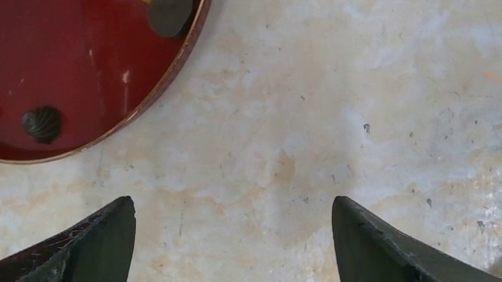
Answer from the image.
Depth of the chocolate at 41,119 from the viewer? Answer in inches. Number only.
12.3

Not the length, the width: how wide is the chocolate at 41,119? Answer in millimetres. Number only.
27

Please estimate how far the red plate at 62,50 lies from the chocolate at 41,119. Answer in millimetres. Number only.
57

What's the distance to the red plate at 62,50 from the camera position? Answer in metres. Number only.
0.327

